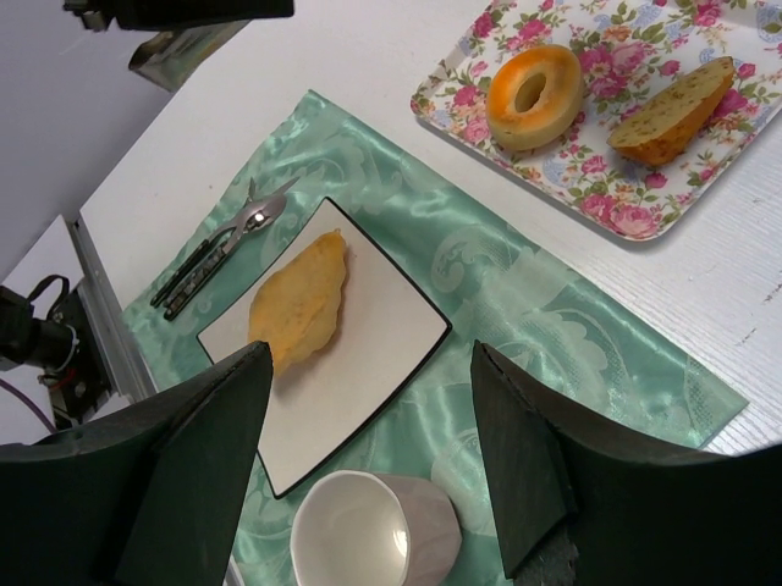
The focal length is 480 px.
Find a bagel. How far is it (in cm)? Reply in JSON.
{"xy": [535, 90], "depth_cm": 43.0}
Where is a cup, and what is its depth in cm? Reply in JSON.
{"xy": [379, 530], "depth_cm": 33.7}
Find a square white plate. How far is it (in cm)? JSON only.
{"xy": [392, 329], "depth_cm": 42.3}
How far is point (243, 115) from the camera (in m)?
0.669
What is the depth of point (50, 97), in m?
0.727
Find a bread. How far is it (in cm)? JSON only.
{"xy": [655, 134], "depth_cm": 34.3}
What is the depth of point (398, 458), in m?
0.391
